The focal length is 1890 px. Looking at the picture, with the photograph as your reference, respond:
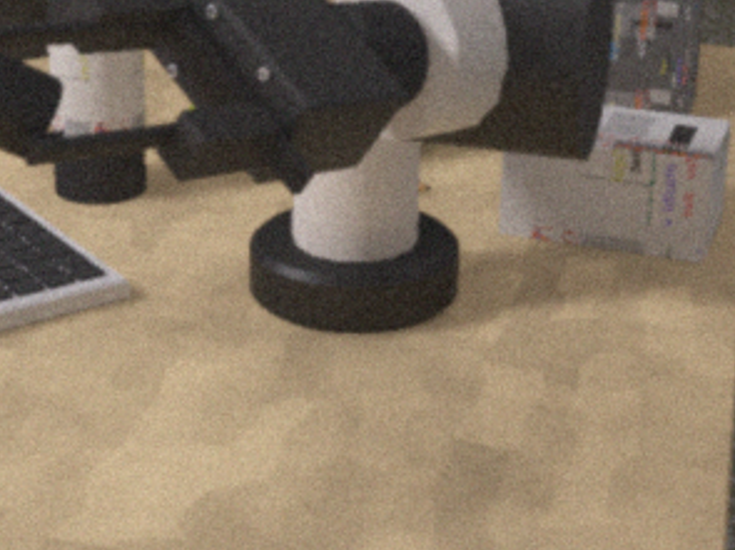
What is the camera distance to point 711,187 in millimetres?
1163

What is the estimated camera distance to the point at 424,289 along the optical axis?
108.2 cm

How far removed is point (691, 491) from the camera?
3.045 ft

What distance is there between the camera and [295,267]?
1.08m

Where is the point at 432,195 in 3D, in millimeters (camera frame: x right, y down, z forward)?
(43, -53, 1275)

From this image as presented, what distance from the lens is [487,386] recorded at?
3.362 ft

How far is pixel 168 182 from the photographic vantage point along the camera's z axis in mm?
1286

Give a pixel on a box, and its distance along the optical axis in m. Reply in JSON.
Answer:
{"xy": [626, 187], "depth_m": 1.175}

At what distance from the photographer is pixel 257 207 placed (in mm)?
1249

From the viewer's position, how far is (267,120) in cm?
68.9

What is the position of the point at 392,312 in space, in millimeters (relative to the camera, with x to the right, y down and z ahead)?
(14, 21, 1075)
